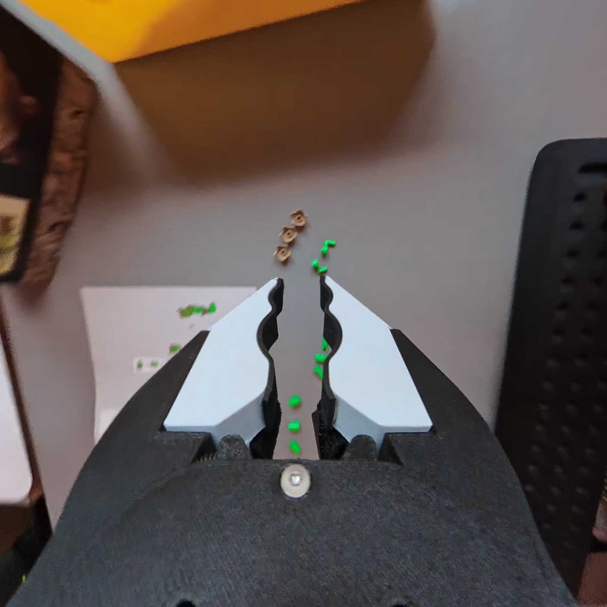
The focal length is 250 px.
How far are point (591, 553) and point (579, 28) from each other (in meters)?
0.639

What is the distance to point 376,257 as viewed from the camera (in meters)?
0.234

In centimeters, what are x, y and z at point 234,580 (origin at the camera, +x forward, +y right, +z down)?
(3.9, -1.1, 4.2)

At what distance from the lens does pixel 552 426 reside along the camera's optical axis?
23.3 centimetres

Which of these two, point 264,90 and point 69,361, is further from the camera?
point 69,361

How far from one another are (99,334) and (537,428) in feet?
1.418

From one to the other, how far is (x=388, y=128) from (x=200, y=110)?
16.0cm

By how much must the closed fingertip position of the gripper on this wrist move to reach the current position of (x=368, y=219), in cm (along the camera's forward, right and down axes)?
(7.5, 5.8, -6.1)

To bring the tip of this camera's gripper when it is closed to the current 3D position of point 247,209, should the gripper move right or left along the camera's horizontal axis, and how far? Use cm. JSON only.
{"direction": "left", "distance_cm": 5.1}

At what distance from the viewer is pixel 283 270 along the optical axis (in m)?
0.240

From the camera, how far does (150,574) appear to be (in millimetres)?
40

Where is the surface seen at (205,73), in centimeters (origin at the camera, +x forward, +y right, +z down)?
(21.2, -8.1, -19.1)

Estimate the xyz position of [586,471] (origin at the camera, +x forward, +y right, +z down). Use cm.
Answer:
(23.9, 26.5, 15.8)

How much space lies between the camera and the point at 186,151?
224 mm

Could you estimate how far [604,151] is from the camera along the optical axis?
0.191 m

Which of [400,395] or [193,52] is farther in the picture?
[193,52]

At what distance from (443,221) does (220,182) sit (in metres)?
0.202

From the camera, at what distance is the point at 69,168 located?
0.721ft

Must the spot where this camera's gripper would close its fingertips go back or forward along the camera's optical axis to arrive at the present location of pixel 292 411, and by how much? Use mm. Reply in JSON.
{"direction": "forward", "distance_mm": 113}

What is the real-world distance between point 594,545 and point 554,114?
578mm

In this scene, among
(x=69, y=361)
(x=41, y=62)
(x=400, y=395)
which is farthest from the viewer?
(x=69, y=361)

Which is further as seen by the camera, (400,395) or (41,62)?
(41,62)

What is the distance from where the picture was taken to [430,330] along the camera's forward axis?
244 mm

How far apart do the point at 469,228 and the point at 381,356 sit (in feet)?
0.671

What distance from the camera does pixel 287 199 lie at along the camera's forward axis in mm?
228

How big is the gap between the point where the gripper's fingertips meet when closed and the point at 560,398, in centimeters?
26.2

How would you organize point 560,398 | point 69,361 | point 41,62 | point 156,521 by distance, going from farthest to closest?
point 69,361, point 560,398, point 41,62, point 156,521
